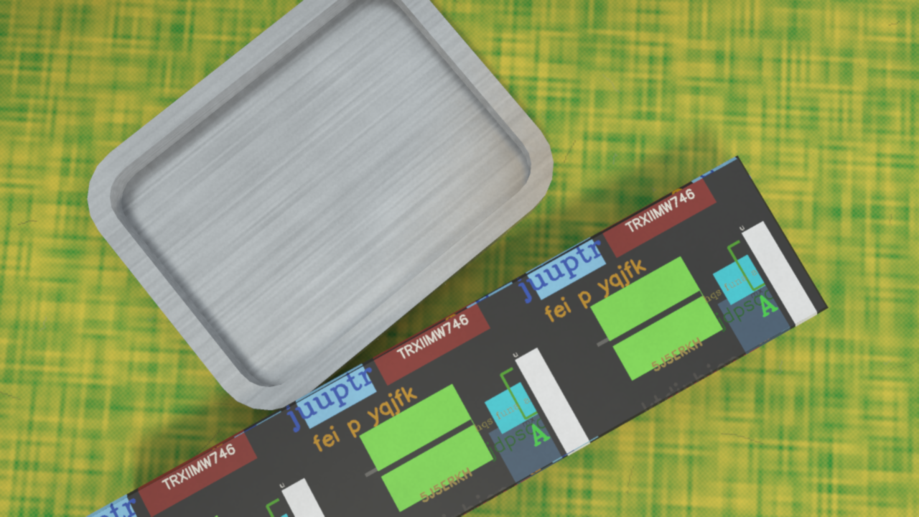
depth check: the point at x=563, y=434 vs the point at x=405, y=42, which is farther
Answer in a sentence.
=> The more distant is the point at x=405, y=42.
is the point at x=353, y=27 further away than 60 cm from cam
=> no
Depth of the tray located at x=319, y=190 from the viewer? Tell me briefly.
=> Roughly 25.3 cm.
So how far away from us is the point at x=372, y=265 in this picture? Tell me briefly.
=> 25.1 cm from the camera.
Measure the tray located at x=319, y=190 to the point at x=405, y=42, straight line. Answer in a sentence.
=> The distance is about 5.4 cm.
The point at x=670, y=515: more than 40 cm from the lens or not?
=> no
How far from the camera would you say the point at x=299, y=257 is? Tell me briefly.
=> About 25.1 cm from the camera.
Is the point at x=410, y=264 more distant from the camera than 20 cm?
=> yes
